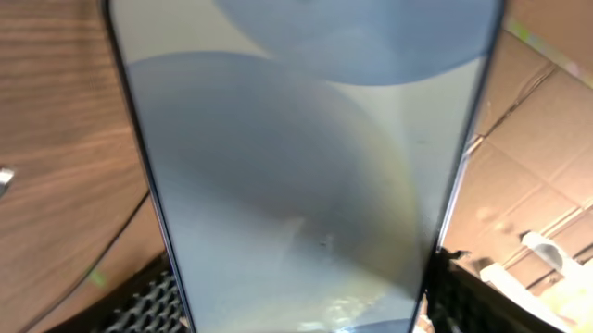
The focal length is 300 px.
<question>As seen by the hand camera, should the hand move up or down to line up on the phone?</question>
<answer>Move the hand up.</answer>
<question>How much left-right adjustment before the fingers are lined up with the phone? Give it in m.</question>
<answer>That's 0.002 m right.</answer>
